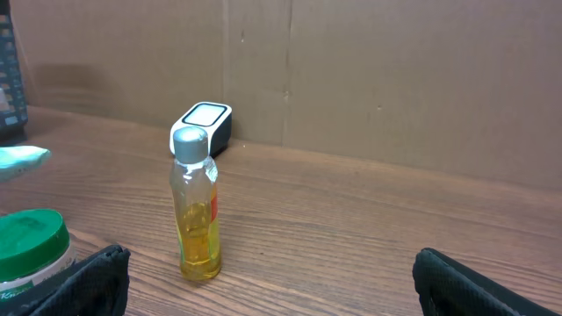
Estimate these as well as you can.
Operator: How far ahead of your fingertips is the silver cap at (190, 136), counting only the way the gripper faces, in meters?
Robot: About 0.166 meters along the axis.
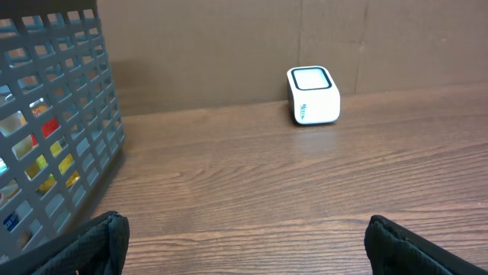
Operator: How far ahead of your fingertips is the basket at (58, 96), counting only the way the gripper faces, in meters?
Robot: About 0.178 meters along the axis.
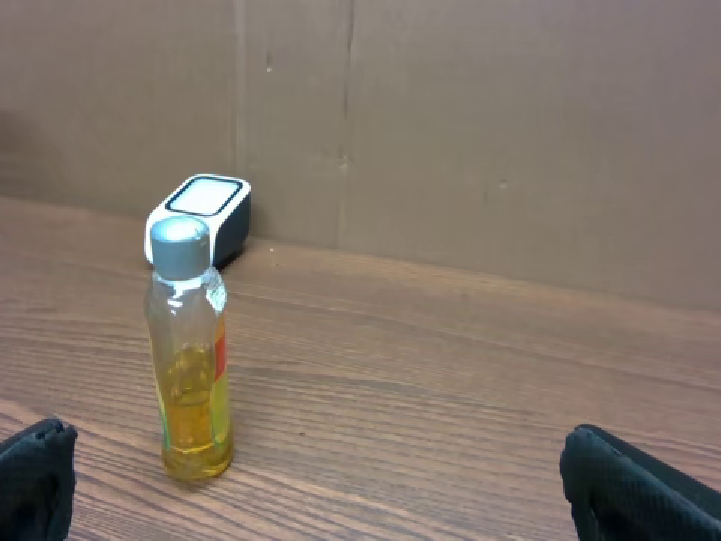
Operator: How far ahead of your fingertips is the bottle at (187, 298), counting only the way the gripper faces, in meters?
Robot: About 0.160 meters along the axis.
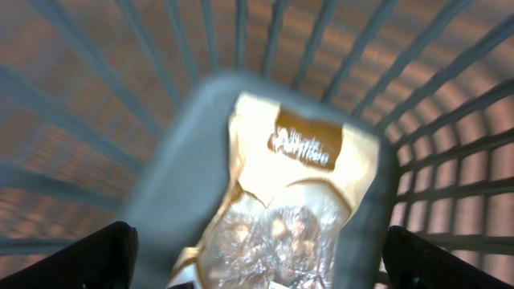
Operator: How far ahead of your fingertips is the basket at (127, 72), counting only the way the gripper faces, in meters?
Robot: About 0.118 meters along the axis.
